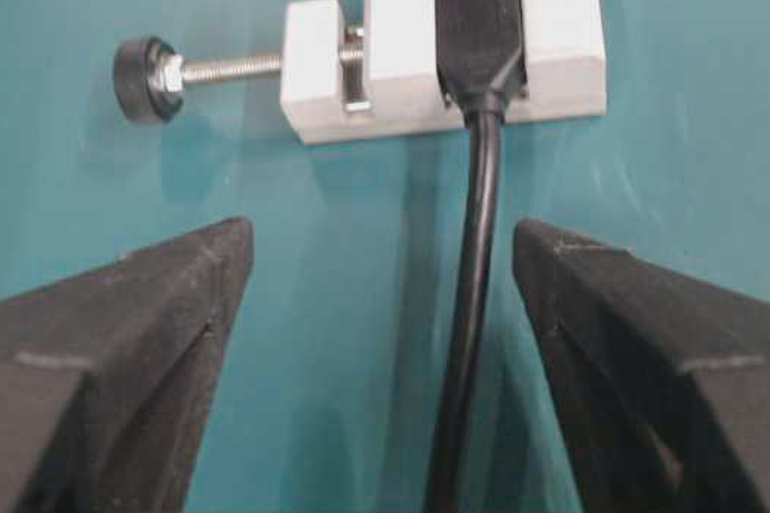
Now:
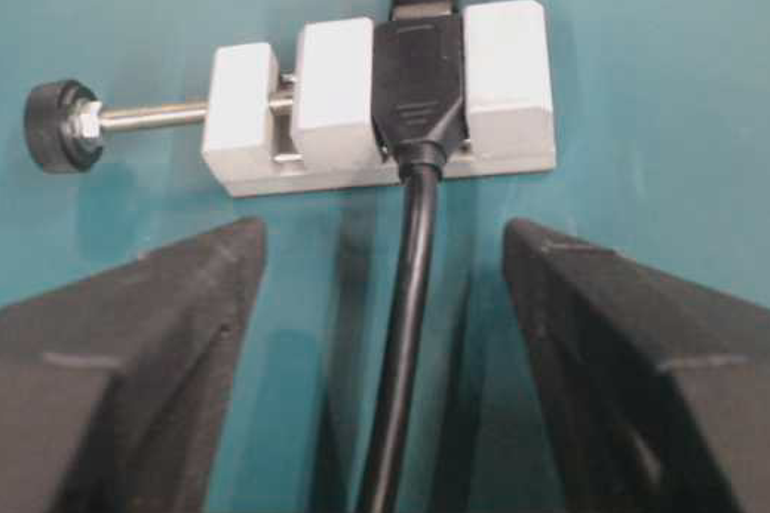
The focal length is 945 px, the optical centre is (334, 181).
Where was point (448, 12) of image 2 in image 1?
out of view
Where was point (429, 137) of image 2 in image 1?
[492, 86]
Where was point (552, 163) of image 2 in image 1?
[602, 108]
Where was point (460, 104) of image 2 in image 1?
[520, 55]
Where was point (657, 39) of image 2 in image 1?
out of view
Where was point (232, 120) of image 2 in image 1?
[305, 73]
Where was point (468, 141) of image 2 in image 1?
[526, 89]
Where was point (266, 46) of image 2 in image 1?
[334, 0]
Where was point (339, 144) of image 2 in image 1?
[406, 94]
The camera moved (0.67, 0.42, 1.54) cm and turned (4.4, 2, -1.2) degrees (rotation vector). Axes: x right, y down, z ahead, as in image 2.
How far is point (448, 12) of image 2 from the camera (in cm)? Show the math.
Match in image 1: out of view, so can't triangulate
Depth ≈ 16.7 cm
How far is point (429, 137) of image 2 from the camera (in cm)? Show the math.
Match in image 1: (492, 86)
Lens distortion: small
Without the rotation = (492, 86) rotated by (-4.4, -2, 1.2) degrees = (459, 162)
Parallax in x = 459 − 429 = 30 px
Pixels from centre = 459 − 334 = 125 px
Depth = (focal length × move right − pixels from centre × move ahead) / parallax = (945 × 0.67 − 125 × 1.54) / 30 = (633.15 − 192.5) / 30 = 440.65 / 30 = 14.7 cm
